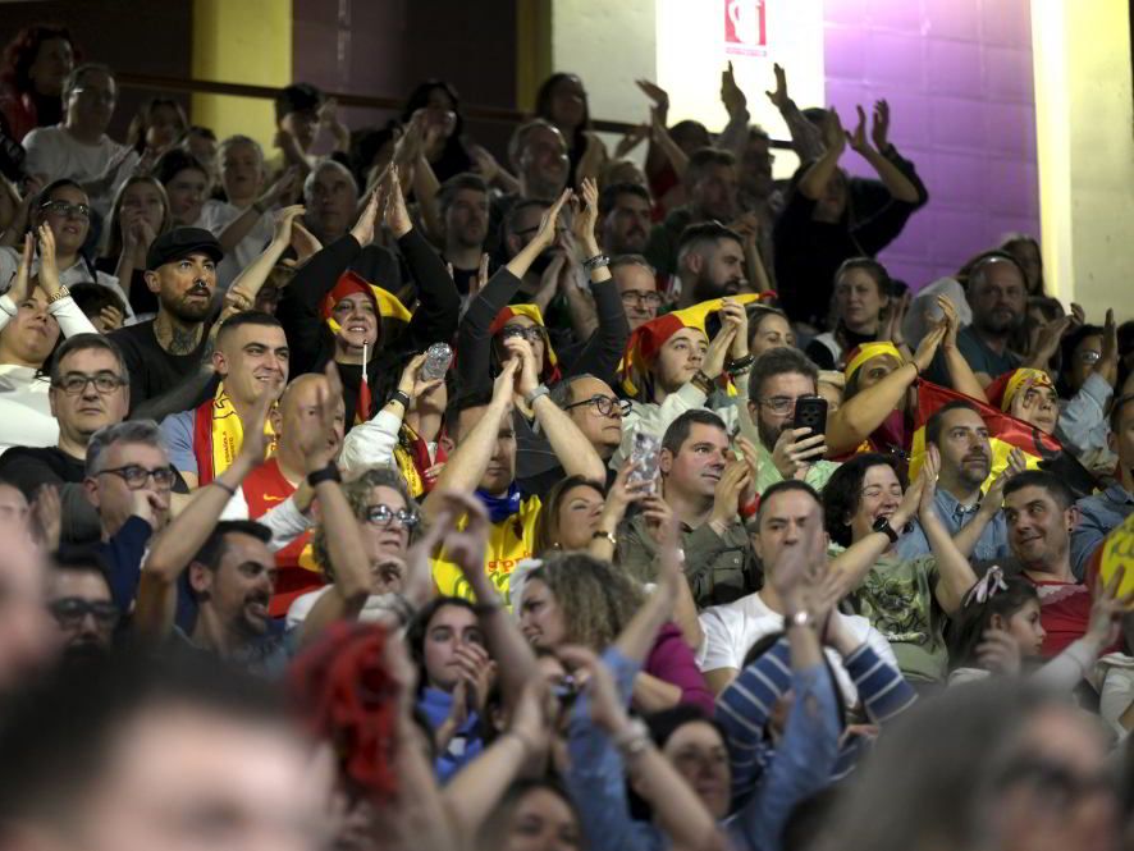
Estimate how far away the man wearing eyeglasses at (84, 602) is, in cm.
728.1
